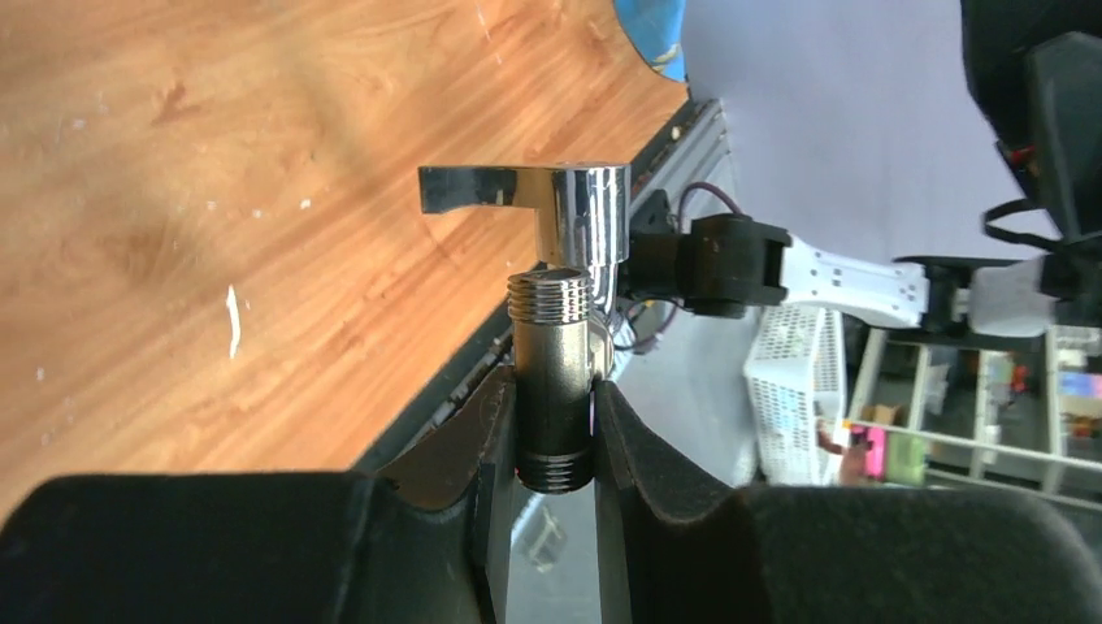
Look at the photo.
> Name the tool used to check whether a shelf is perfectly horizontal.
A spirit level
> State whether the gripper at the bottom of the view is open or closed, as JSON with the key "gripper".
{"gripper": "closed"}
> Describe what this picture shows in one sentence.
A dark gripper holds a metal piece threaded at both ends near a shiny chrome part with a flat lever, with a wooden surface on one side and a robot arm and a white basket in the background.
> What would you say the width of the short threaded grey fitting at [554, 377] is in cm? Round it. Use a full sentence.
Measured across, the short threaded grey fitting at [554, 377] comes to 2 centimeters.
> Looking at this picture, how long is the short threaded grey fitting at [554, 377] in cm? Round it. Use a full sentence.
The longest measurement of the short threaded grey fitting at [554, 377] is around 5 centimeters.
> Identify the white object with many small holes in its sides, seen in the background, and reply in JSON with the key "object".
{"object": "plastic basket"}
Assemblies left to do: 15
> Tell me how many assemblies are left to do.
15 assemblies
